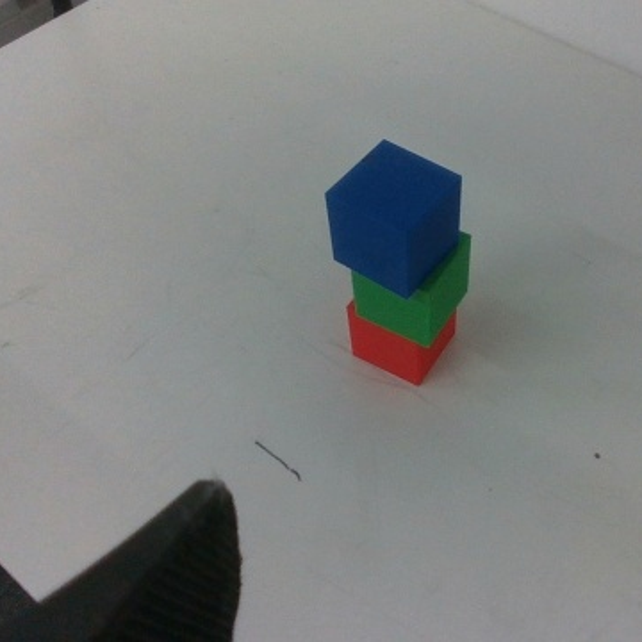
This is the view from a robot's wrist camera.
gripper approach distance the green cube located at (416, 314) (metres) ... 0.32
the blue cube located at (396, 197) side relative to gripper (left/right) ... left
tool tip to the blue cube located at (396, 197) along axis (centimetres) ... 30
